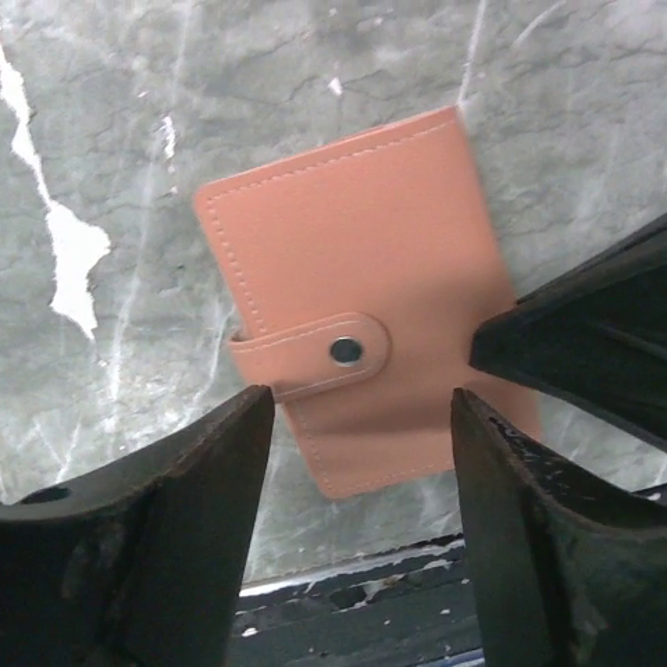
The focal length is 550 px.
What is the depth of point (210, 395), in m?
0.175
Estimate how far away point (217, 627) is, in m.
0.103
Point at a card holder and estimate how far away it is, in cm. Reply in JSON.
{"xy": [356, 264], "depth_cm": 15.2}
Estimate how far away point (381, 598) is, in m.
0.214
